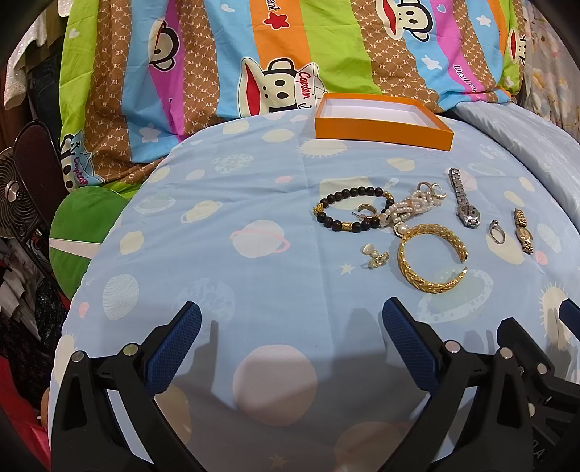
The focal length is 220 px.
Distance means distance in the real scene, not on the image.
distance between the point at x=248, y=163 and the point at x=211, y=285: 17.4 centimeters
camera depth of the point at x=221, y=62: 42.4 centimeters
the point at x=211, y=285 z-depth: 15.4 centimeters
